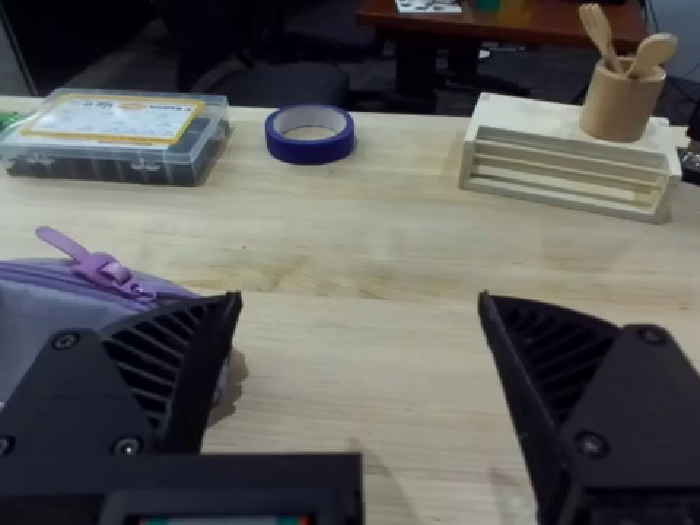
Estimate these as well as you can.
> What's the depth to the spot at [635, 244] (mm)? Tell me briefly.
Roughly 455 millimeters from the viewpoint.
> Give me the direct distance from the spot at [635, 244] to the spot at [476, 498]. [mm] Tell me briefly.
About 280 millimeters, straight-line.
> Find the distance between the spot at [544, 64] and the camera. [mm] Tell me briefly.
About 3065 millimeters.
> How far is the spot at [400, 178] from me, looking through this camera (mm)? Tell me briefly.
Depth: 530 millimeters.
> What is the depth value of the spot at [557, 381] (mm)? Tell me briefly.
Somewhere near 131 millimeters.
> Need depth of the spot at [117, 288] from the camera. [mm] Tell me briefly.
Estimated at 272 millimeters.
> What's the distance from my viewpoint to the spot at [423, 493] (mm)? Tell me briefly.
294 millimeters, roughly.
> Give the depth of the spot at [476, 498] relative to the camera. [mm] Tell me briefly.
Around 291 millimeters.
